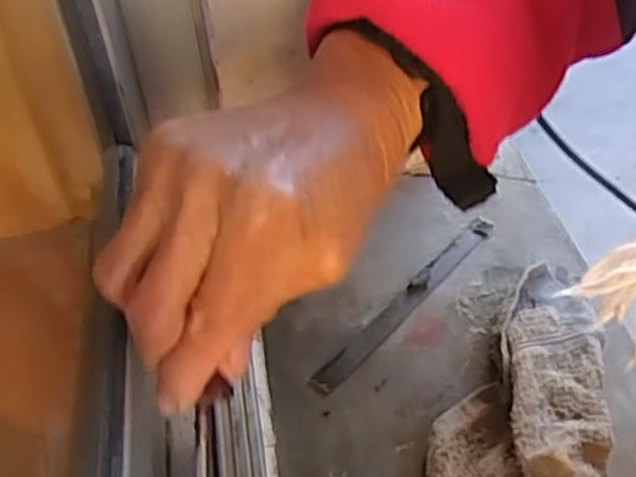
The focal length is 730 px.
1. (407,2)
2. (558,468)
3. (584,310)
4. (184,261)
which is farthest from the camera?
(584,310)

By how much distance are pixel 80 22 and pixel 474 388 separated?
24.8 cm

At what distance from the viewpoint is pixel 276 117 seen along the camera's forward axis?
252 millimetres

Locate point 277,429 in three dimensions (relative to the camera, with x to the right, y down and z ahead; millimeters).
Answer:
(-19, 89, 340)

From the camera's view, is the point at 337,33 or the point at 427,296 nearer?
the point at 337,33

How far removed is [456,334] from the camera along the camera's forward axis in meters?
0.388

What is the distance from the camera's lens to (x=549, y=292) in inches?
15.96

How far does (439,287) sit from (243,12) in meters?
0.182

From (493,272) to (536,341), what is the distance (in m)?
0.071

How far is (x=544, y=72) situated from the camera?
29.5 cm

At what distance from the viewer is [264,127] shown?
24.5cm

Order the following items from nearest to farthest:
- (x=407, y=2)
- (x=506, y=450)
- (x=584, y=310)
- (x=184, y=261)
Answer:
(x=184, y=261)
(x=407, y=2)
(x=506, y=450)
(x=584, y=310)

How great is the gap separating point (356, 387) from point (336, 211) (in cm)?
14.9

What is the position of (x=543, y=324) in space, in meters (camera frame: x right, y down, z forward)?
(0.110, 0.042, 0.370)

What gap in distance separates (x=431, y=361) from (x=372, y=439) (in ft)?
0.184

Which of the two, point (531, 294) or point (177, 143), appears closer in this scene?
point (177, 143)

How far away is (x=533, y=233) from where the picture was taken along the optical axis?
1.467ft

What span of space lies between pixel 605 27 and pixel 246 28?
0.175m

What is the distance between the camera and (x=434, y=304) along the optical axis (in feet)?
1.317

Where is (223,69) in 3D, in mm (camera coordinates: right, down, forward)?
(-52, -93, 397)

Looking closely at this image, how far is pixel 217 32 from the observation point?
15.08 inches

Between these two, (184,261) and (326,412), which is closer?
(184,261)

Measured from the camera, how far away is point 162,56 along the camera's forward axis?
14.67 inches
